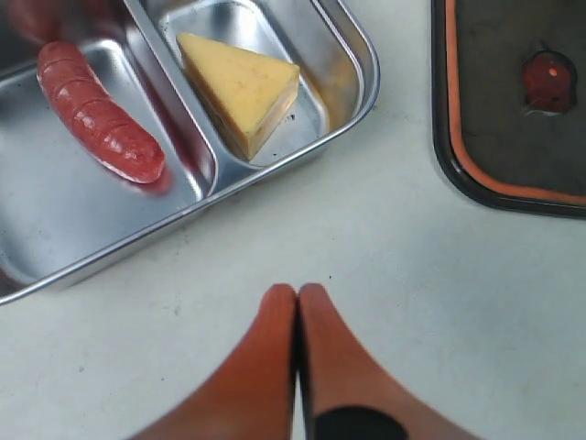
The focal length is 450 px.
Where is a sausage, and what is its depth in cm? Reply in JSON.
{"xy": [101, 124], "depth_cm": 22.5}
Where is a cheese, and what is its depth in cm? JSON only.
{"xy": [249, 89], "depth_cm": 23.1}
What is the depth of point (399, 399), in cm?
6.8
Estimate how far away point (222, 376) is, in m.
0.07
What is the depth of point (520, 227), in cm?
26.4
